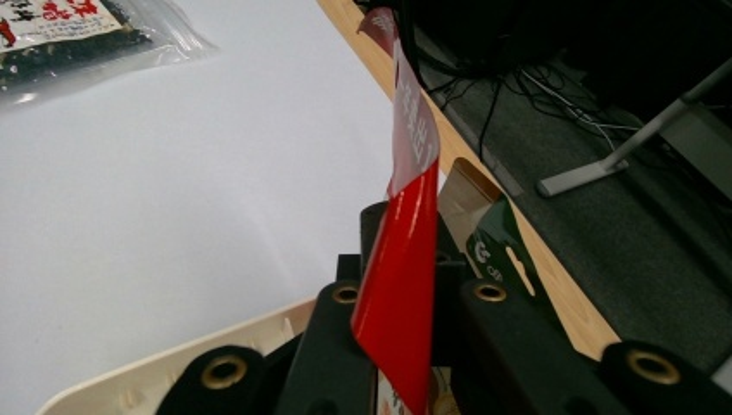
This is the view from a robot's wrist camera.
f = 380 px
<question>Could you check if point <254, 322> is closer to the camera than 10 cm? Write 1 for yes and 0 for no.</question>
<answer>0</answer>
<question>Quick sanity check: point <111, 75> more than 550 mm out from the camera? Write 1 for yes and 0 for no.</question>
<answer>0</answer>
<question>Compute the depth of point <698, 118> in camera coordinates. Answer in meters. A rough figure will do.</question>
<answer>1.22 m</answer>
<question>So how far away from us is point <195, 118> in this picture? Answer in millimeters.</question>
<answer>368 mm</answer>
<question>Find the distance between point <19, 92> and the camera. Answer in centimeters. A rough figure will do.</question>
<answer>33 cm</answer>
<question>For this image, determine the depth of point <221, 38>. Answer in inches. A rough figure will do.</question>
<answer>17 in</answer>
